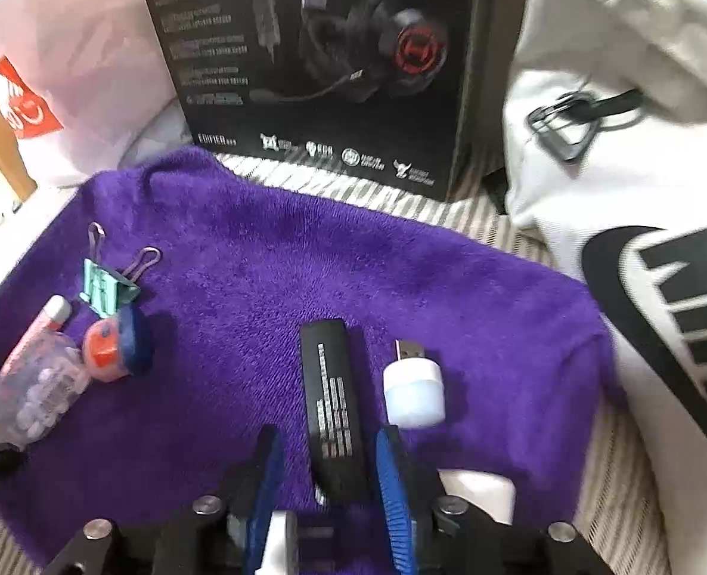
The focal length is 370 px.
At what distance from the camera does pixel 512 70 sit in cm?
16.3

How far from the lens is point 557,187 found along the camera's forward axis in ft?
0.501

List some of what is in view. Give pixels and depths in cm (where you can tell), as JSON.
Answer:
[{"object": "black stick", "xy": [331, 402], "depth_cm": 13.8}, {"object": "bottle", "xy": [36, 389], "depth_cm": 12.7}, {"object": "white Nike bag", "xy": [667, 270]}, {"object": "white USB light", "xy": [412, 386], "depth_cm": 13.1}]

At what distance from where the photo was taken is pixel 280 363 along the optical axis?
16.0 cm

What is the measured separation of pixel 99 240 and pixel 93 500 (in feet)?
0.569

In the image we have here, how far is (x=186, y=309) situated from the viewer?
0.180m

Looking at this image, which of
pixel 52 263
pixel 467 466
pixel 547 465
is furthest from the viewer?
pixel 52 263

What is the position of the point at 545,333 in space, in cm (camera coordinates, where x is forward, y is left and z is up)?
(14.3, -8.4, -1.7)

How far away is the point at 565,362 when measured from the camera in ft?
0.424

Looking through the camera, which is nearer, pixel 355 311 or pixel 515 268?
pixel 515 268

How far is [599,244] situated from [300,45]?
0.599ft

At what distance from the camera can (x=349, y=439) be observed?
129mm

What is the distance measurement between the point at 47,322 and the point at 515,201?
0.948ft

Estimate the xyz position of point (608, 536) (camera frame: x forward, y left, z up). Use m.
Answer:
(0.108, -0.121, -0.106)

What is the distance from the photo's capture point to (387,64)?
169 millimetres

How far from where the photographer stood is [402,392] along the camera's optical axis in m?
0.132
